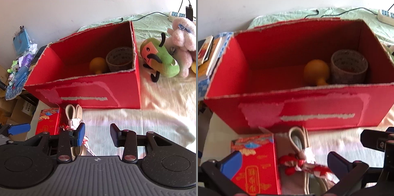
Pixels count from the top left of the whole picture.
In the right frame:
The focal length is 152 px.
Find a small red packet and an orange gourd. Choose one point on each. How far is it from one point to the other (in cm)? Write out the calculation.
Small red packet: at (257, 166), depth ≈ 22.7 cm
Orange gourd: at (316, 71), depth ≈ 28.9 cm
Offset across the image ≈ 20.0 cm
Depth offset = 28.9 - 22.7 = 6.2 cm
Straight-line distance = √(offset across the image² + depth offset²) = √(20.0² + 6.2²) = 20.9 cm
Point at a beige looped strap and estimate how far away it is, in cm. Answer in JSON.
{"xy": [297, 137], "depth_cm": 24.5}
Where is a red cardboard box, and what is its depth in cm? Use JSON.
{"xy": [302, 111], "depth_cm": 21.8}
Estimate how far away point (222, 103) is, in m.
0.205
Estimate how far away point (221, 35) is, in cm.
58.6
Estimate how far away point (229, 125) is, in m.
0.269
